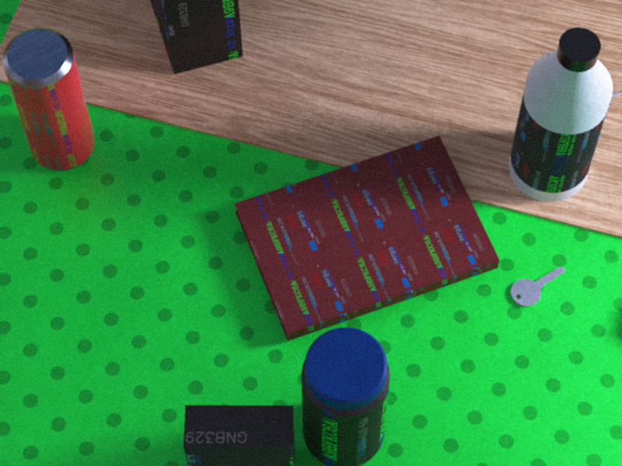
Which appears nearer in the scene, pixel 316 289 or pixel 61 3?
pixel 316 289

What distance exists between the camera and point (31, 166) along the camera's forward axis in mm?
1286

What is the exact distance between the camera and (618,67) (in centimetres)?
132.4

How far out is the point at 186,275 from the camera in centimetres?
123.9

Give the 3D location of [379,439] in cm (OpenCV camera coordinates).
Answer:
(5.0, 15.1, 114.6)

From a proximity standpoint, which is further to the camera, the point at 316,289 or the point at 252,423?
the point at 316,289

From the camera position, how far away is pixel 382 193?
1.253 metres

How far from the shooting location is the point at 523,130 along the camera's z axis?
47.41 inches

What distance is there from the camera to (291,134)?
1295 mm

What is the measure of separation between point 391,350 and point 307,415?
128 mm

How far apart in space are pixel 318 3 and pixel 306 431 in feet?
1.331

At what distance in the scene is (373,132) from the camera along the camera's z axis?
129.6 centimetres

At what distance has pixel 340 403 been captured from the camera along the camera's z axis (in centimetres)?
104.8

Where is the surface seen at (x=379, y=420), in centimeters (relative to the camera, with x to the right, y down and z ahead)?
(4.8, 13.2, 110.4)

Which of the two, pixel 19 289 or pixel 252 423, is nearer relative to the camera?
pixel 252 423

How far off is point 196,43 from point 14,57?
175 mm

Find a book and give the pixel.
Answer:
(365, 237)

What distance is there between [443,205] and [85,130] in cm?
29.1

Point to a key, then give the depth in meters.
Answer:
(532, 288), 1.229 meters
